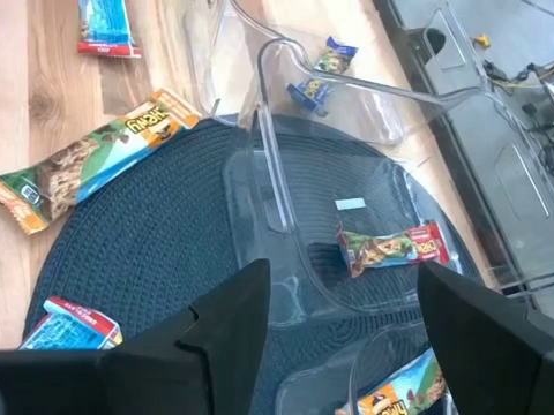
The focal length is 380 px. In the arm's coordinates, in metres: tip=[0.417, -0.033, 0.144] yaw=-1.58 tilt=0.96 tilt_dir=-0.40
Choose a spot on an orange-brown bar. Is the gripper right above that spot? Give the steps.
Orange-brown bar: at (91, 156)
Spot straight below the gripper: (207, 346)
Error right in the image ≈ -0.091 m
Error up in the image ≈ 0.104 m
Image right, in the arm's axes = (cos(yaw), sin(yaw)) = (cos(-1.58), sin(-1.58)) = (-0.009, -1.000)
Image up, in the arm's axes = (-sin(yaw), cos(yaw)) = (1.000, -0.009)
Move = error right · image right + error up · image up = -0.091 · (-0.009, -1.000) + 0.104 · (1.000, -0.009) = (0.105, 0.090) m
Goal = tip + move = (0.417, -0.033) + (0.105, 0.090) = (0.522, 0.057) m
Length of the move = √(0.105² + 0.090²) = 0.138 m
Lined up (within 0.02 m)? 0.138 ≥ 0.02, so no
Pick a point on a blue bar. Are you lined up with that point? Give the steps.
Blue bar: at (70, 326)
Spot straight below the gripper: (207, 346)
Error right in the image ≈ -0.074 m
Error up in the image ≈ 0.001 m
Image right, in the arm's axes = (cos(yaw), sin(yaw)) = (cos(-1.58), sin(-1.58)) = (-0.009, -1.000)
Image up, in the arm's axes = (-sin(yaw), cos(yaw)) = (1.000, -0.009)
Move = error right · image right + error up · image up = -0.074 · (-0.009, -1.000) + 0.001 · (1.000, -0.009) = (0.002, 0.074) m
Goal = tip + move = (0.417, -0.033) + (0.002, 0.074) = (0.419, 0.041) m
Length of the move = √(0.002² + 0.074²) = 0.074 m
Lined up (within 0.02 m)? 0.074 ≥ 0.02, so no
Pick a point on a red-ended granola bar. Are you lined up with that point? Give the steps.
Red-ended granola bar: at (392, 247)
Spot straight below the gripper: (207, 346)
Error right in the image ≈ 0.133 m
Error up in the image ≈ 0.084 m
Image right, in the arm's axes = (cos(yaw), sin(yaw)) = (cos(-1.58), sin(-1.58)) = (-0.009, -1.000)
Image up, in the arm's axes = (-sin(yaw), cos(yaw)) = (1.000, -0.009)
Move = error right · image right + error up · image up = 0.133 · (-0.009, -1.000) + 0.084 · (1.000, -0.009) = (0.083, -0.134) m
Goal = tip + move = (0.417, -0.033) + (0.083, -0.134) = (0.500, -0.167) m
Length of the move = √(0.083² + (-0.134)²) = 0.158 m
Lined up (within 0.02 m)? 0.158 ≥ 0.02, so no
